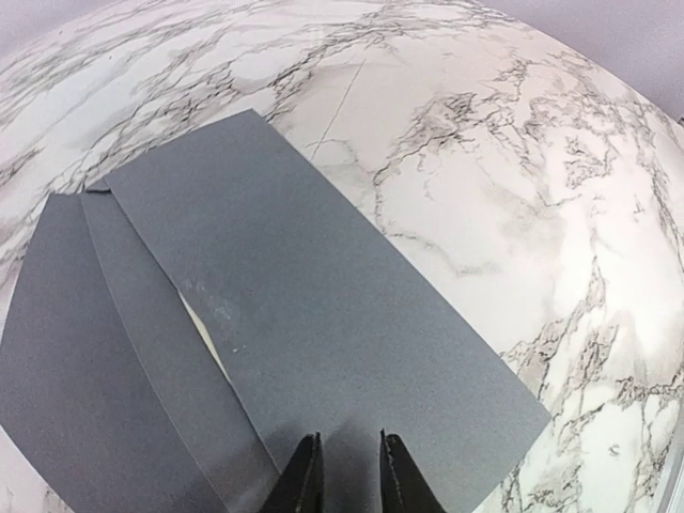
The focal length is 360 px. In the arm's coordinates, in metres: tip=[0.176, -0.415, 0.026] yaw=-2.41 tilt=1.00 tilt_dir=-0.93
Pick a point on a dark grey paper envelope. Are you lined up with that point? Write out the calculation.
Dark grey paper envelope: pixel (338, 344)
Going straight down, the gripper lands at: (346, 453)
Gap right in the image ≈ -0.002 m
Gap up in the image ≈ 0.038 m
Image right, in the arm's axes = (cos(yaw), sin(yaw)) = (cos(-2.41), sin(-2.41)) = (-0.744, -0.668)
Image up, in the arm's axes = (-sin(yaw), cos(yaw)) = (0.668, -0.744)
Move = gap right * image right + gap up * image up = -0.002 * (-0.744, -0.668) + 0.038 * (0.668, -0.744) = (0.027, -0.027) m
Target = tip + move = (0.176, -0.415) + (0.027, -0.027) = (0.203, -0.442) m
Length of the move = sqrt(0.027^2 + (-0.027)^2) = 0.038 m
Lined up (within 0.02 m)? 0.038 >= 0.02, so no
